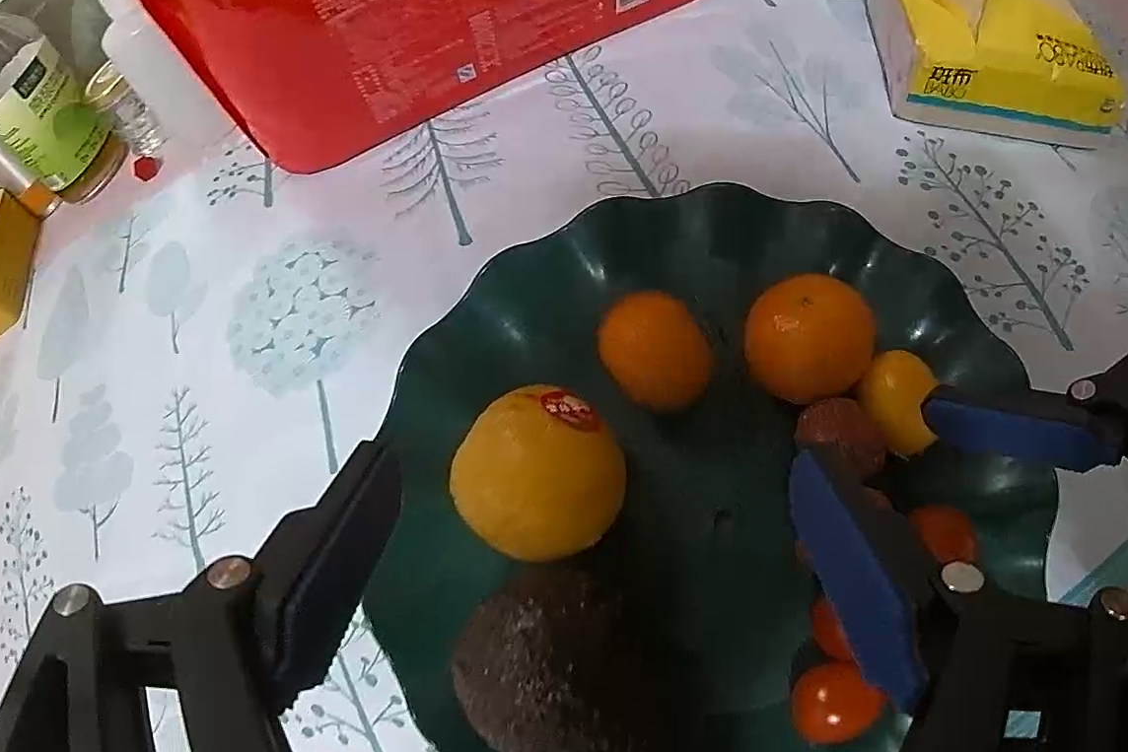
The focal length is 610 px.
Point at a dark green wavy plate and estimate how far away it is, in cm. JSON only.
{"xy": [692, 238], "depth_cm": 23.3}
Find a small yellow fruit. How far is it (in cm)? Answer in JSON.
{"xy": [899, 405], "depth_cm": 17.8}
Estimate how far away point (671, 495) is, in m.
0.20
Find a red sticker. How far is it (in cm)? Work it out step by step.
Position in the image: (570, 409)
Opposite edges: (543, 395), (598, 425)
Size in pixels = sqrt((598 - 543)^2 + (425 - 395)^2) = 63 px
Real size ≈ 1.9 cm
Depth = focal length * real size / size in pixels = 610 * 1.9 / 63 = 18.4 cm
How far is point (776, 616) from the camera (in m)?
0.17
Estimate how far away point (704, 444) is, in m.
0.20
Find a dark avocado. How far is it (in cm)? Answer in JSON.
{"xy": [564, 671], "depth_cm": 12.8}
